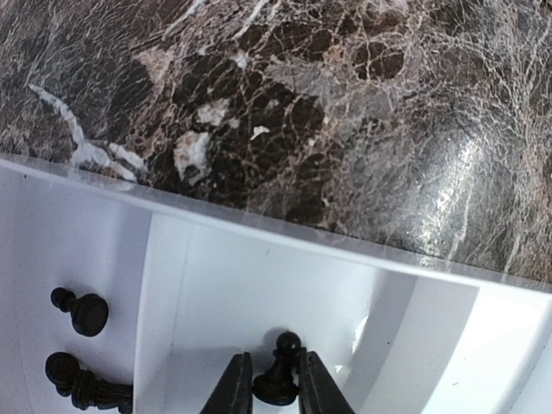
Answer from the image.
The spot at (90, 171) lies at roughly 9 cm from the camera.
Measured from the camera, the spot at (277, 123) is 9 cm away.
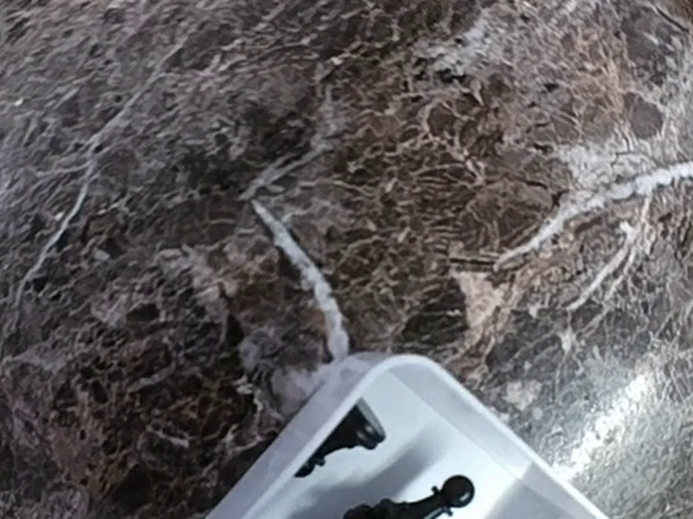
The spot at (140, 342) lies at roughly 12 cm from the camera.
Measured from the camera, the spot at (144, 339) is 12 cm away.
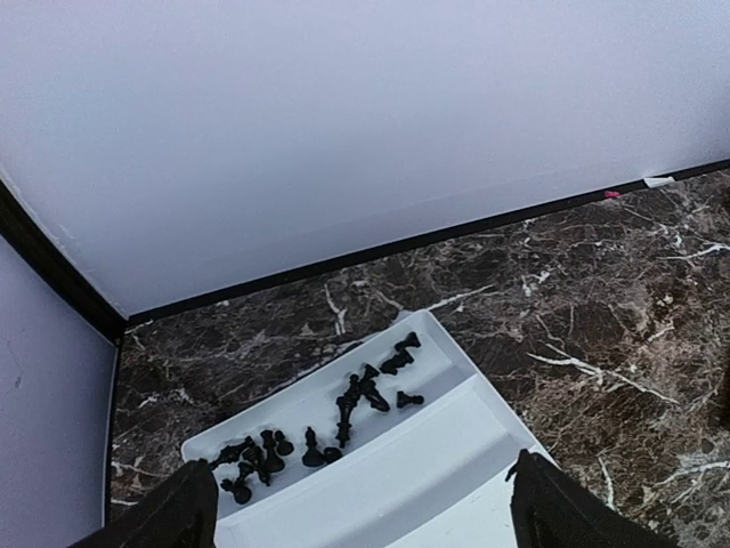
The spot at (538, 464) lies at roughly 8 cm from the camera.
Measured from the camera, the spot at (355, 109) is 35 cm away.
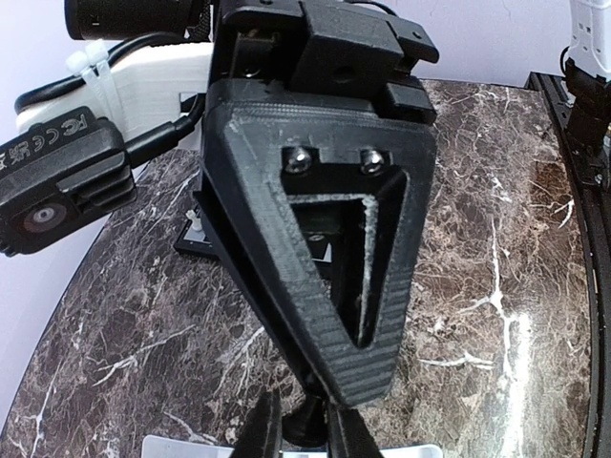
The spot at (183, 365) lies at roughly 32 cm from the camera.
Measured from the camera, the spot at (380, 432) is 24 cm away.
